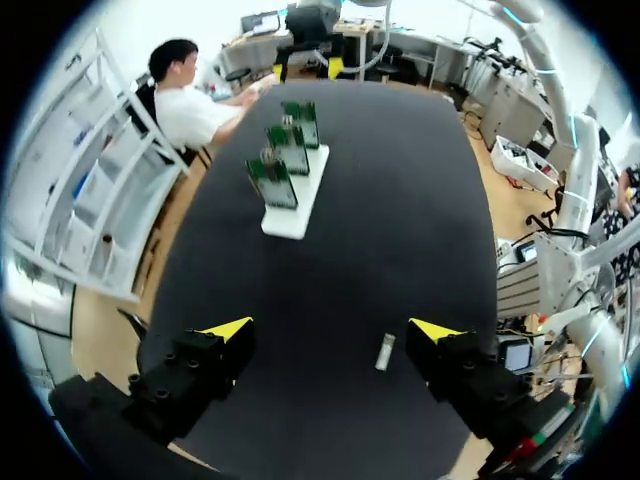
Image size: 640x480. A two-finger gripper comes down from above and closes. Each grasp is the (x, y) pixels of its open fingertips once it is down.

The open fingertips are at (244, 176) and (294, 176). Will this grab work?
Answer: Yes

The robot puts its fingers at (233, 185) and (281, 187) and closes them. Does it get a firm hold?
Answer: No

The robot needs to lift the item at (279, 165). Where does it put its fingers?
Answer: [[246, 174], [294, 175]]

